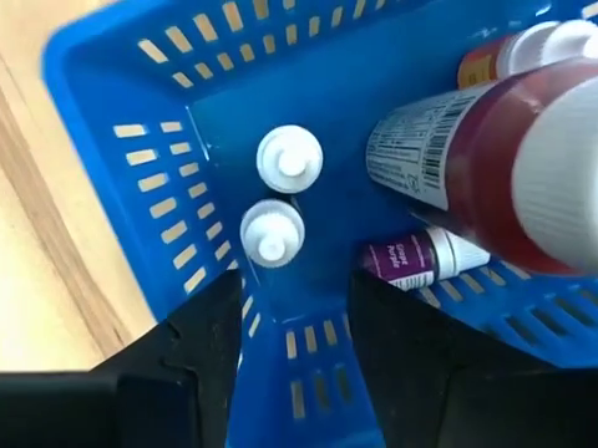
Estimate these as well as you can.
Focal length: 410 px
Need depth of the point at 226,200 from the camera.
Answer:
Roughly 14 cm.
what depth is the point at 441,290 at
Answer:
Roughly 13 cm.
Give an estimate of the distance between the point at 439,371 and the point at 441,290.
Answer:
Roughly 7 cm.
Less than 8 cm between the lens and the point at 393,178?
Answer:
No.
